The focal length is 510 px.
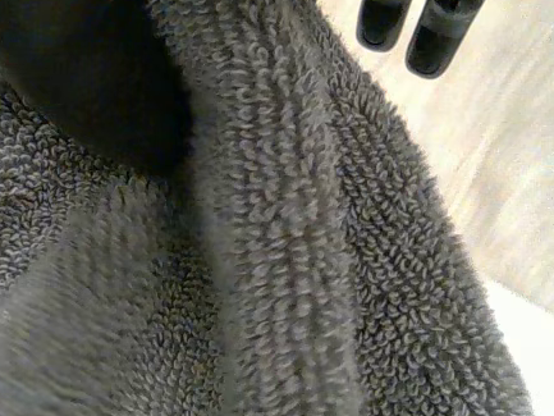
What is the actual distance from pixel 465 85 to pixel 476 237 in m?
0.185

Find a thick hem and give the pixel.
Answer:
[260, 236]

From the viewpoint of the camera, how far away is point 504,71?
1.973ft

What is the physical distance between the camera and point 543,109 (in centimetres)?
58.0

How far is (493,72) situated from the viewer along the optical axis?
1.998 ft

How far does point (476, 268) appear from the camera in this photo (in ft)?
2.078

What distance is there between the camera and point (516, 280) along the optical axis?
607 mm

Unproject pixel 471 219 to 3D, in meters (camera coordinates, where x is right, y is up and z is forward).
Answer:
(0.234, -0.013, 0.635)

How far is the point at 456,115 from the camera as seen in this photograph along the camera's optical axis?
0.638 metres

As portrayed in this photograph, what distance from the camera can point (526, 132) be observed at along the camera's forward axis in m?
0.591

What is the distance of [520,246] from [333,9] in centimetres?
40.8

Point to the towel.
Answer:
(18, 327)

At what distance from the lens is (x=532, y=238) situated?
1.950ft

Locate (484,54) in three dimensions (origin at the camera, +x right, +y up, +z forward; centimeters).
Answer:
(24.6, 18.3, 61.4)
